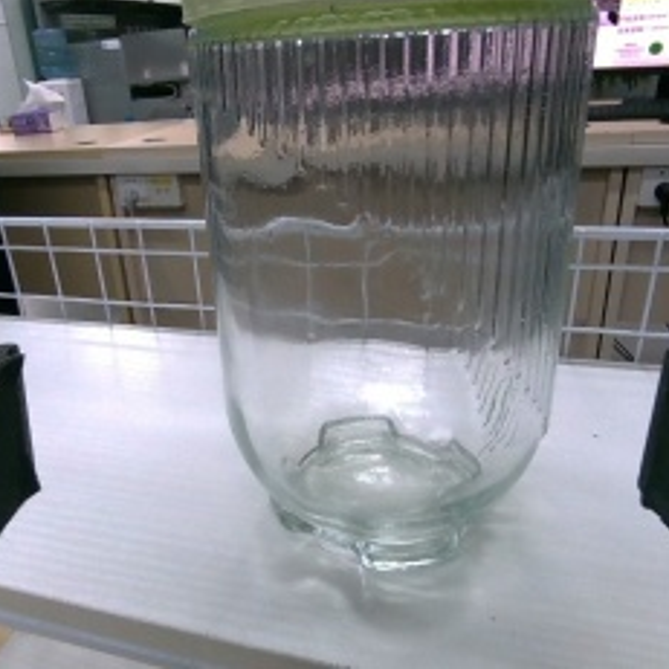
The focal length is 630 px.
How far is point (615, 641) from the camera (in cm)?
13.0
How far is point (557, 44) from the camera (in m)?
0.11
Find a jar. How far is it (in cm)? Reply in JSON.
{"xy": [395, 291], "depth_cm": 11.9}
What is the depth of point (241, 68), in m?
0.12
